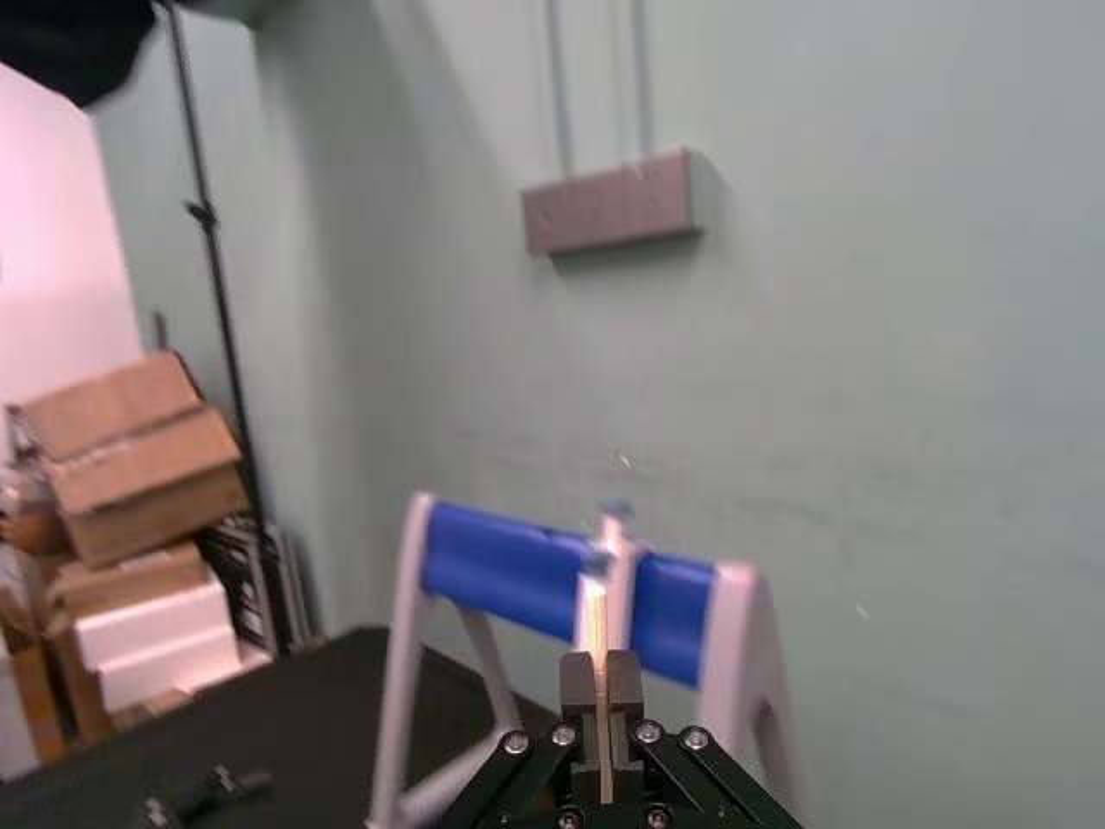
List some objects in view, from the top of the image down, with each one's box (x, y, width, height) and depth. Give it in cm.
- grey electrical outlet box: [521, 149, 185, 107]; 77.7 cm
- brown cardboard box: [17, 352, 232, 216]; 163.5 cm
- blue and white stand: [368, 494, 433, 335]; 36.9 cm
- brown cardboard box: [45, 542, 162, 76]; 156.8 cm
- brown cardboard box: [14, 549, 60, 81]; 185.7 cm
- white box: [76, 575, 155, 97]; 155.3 cm
- brown cardboard box: [0, 589, 66, 174]; 194.0 cm
- brown cardboard box: [45, 611, 69, 133]; 179.1 cm
- white box: [98, 625, 142, 87]; 165.7 cm

